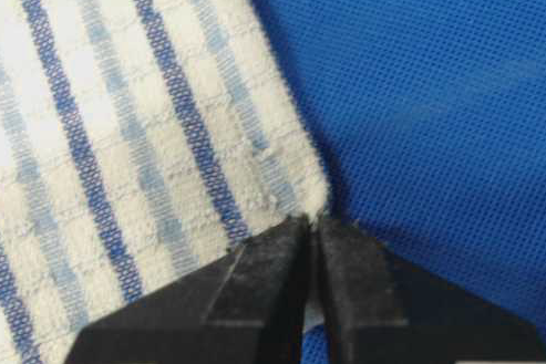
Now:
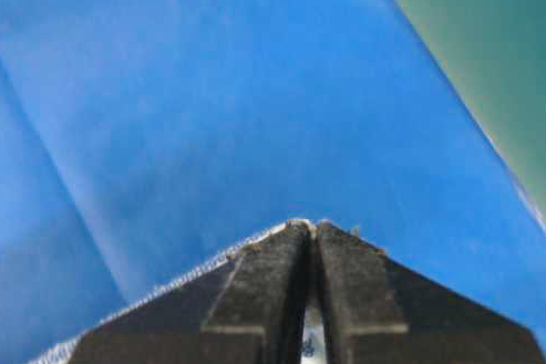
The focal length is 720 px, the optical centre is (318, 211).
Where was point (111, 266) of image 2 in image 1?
out of view
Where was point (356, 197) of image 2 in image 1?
out of view
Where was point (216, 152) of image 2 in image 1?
out of view
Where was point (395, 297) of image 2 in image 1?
on the gripper
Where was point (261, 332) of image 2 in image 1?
on the gripper
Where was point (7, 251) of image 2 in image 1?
out of view
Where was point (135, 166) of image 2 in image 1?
out of view
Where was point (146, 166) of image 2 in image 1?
out of view
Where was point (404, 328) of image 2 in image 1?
on the gripper
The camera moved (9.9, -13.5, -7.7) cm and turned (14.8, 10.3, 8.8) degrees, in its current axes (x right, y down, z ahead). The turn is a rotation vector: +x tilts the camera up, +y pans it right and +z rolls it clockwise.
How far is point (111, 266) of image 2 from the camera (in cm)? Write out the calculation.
In image 1: out of view, so can't triangulate
Depth by eye ≈ 29.7 cm
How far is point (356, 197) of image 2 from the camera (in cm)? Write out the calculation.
In image 1: out of view, so can't triangulate
Depth by eye ≈ 30.9 cm
